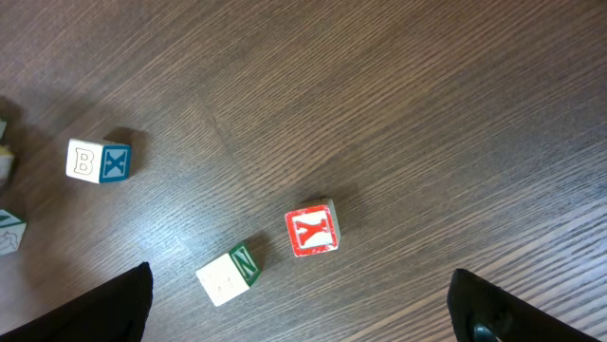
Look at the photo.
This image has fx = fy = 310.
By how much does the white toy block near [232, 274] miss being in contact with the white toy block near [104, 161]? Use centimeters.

10 cm.

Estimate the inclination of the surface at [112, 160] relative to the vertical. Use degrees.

1°.

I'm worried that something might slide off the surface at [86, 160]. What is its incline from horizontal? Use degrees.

0°.

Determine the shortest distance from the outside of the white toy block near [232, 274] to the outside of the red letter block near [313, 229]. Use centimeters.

4 cm.

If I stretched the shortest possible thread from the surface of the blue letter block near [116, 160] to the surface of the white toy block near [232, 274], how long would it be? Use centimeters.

10 cm.

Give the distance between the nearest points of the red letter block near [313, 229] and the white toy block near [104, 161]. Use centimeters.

14 cm.

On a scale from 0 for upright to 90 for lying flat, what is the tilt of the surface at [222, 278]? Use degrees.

89°.

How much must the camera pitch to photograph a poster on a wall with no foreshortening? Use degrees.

79°.

